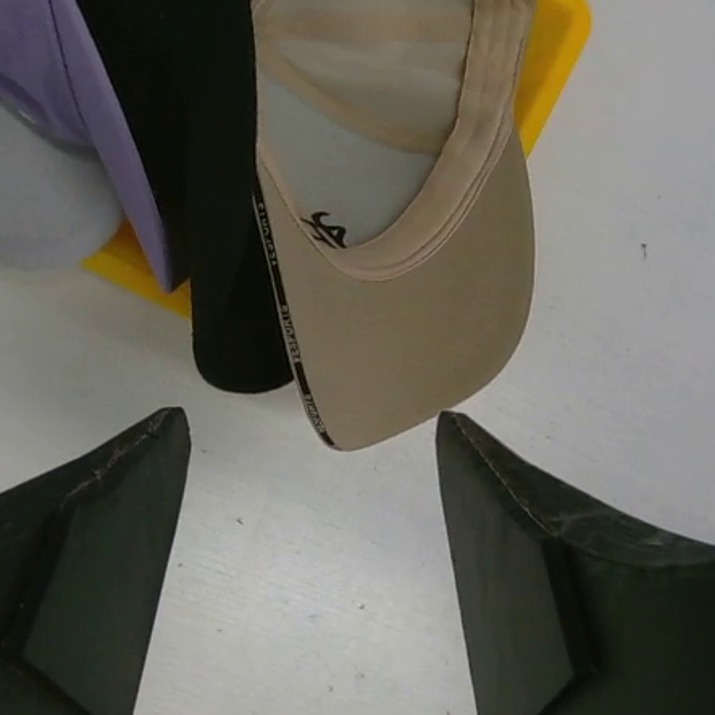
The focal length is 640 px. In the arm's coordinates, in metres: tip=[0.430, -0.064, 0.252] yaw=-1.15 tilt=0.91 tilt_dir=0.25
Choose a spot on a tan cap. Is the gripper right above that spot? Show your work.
Tan cap: at (368, 333)
Where the gripper would land: (245, 384)
Gap right in the image ≈ 0.042 m
Gap up in the image ≈ 0.026 m
Image right, in the arm's axes = (cos(yaw), sin(yaw)) = (cos(-1.15), sin(-1.15)) = (0.408, -0.913)
Image up, in the arm's axes = (-sin(yaw), cos(yaw)) = (0.913, 0.408)
Move = gap right · image right + gap up · image up = 0.042 · (0.408, -0.913) + 0.026 · (0.913, 0.408) = (0.041, -0.028) m
Target = tip + move = (0.430, -0.064) + (0.041, -0.028) = (0.471, -0.092) m
Distance to move = √(0.041² + (-0.028)²) = 0.050 m
Lined up (within 0.02 m)? 0.050 ≥ 0.02, so no
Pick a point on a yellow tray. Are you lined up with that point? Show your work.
Yellow tray: at (562, 13)
Where the gripper would land: (245, 384)
Gap right in the image ≈ 0.160 m
Gap up in the image ≈ 0.199 m
Image right, in the arm's axes = (cos(yaw), sin(yaw)) = (cos(-1.15), sin(-1.15)) = (0.408, -0.913)
Image up, in the arm's axes = (-sin(yaw), cos(yaw)) = (0.913, 0.408)
Move = gap right · image right + gap up · image up = 0.160 · (0.408, -0.913) + 0.199 · (0.913, 0.408) = (0.247, -0.065) m
Target = tip + move = (0.430, -0.064) + (0.247, -0.065) = (0.677, -0.129) m
Distance to move = √(0.247² + (-0.065)²) = 0.255 m
Lined up (within 0.02 m)? 0.255 ≥ 0.02, so no
